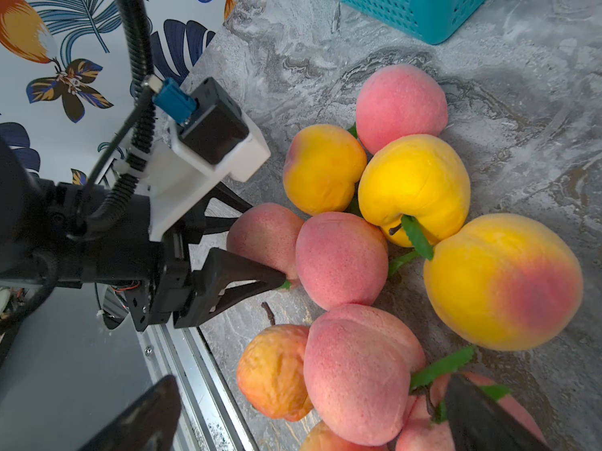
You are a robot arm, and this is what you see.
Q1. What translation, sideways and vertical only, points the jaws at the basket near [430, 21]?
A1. 107 millimetres right, 144 millimetres up

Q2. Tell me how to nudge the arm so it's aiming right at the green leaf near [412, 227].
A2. 65 millimetres right, 10 millimetres up

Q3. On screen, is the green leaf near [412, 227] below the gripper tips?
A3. no

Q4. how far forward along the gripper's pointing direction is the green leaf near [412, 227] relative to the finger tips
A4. approx. 106 millimetres

